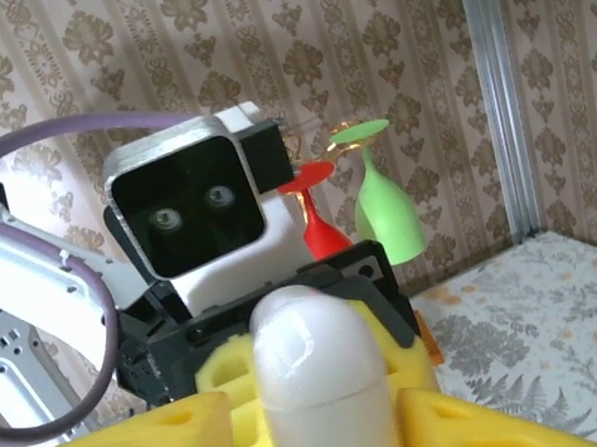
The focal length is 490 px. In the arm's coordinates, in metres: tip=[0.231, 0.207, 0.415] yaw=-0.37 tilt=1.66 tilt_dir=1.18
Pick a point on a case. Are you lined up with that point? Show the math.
Case: pixel (315, 378)
Going straight down, the gripper lands at: (313, 413)
Gap right in the picture ≈ 0.005 m
Gap up in the picture ≈ -0.013 m, after correcting for the viewing angle (in raw pixels, the point is above the landing spot)
Picture right, in the arm's axes = (cos(yaw), sin(yaw)) = (cos(-0.37), sin(-0.37)) = (0.932, -0.362)
Picture up, in the arm's axes = (-sin(yaw), cos(yaw)) = (0.362, 0.932)
Move = gap right × picture right + gap up × picture up = 0.005 × (0.932, -0.362) + (-0.013) × (0.362, 0.932) = (0.000, -0.014) m
New position = tip + move = (0.231, 0.207) + (0.000, -0.014) = (0.231, 0.193) m
Length of the move = √(0.000² + (-0.014)²) = 0.014 m
Lined up (within 0.02 m)? 0.014 < 0.02, so yes
